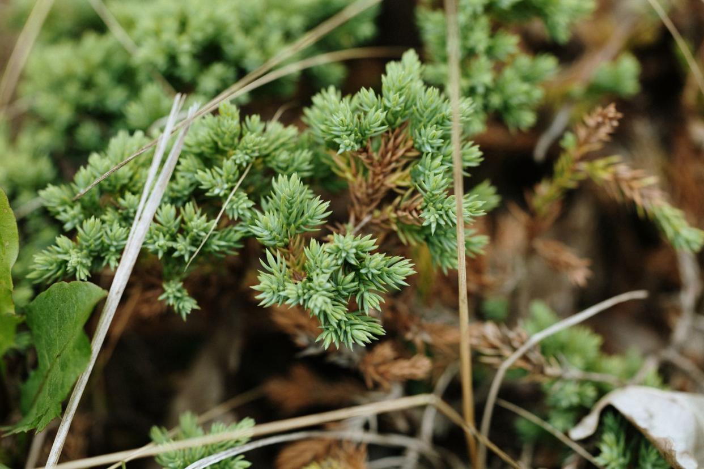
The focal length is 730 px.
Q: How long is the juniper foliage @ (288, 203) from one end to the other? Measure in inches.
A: Approx. 5.1 in
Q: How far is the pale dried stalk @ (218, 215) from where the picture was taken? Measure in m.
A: Approx. 0.207 m
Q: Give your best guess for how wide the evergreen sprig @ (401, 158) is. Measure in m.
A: Approx. 0.041 m
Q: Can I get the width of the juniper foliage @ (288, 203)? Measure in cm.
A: Approx. 6.4 cm
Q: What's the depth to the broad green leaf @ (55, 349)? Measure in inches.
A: Approx. 8.0 in
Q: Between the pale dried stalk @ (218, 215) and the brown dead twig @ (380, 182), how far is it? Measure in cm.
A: Approx. 4.7 cm
